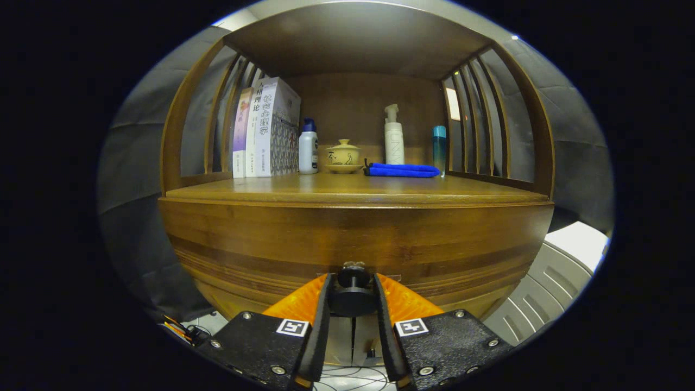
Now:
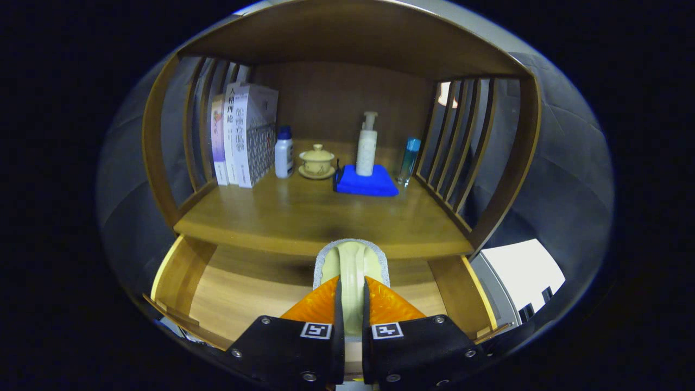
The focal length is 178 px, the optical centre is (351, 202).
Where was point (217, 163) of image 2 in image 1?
[236, 152]
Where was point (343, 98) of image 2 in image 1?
[362, 102]
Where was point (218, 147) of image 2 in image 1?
[240, 136]
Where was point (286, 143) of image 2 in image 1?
[311, 135]
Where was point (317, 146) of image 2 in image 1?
[343, 140]
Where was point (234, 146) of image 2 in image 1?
[258, 131]
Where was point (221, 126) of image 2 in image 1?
[246, 115]
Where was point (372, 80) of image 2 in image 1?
[385, 85]
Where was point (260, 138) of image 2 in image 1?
[284, 132]
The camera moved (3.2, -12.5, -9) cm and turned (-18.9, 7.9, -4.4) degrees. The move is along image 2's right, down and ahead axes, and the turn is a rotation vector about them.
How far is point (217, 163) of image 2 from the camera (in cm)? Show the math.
In image 1: (236, 152)
Lens distortion: too large to triangulate
Estimated depth ≈ 29.8 cm
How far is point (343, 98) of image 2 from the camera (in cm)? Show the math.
In image 1: (362, 102)
Lens distortion: too large to triangulate
Estimated depth ≈ 38.6 cm
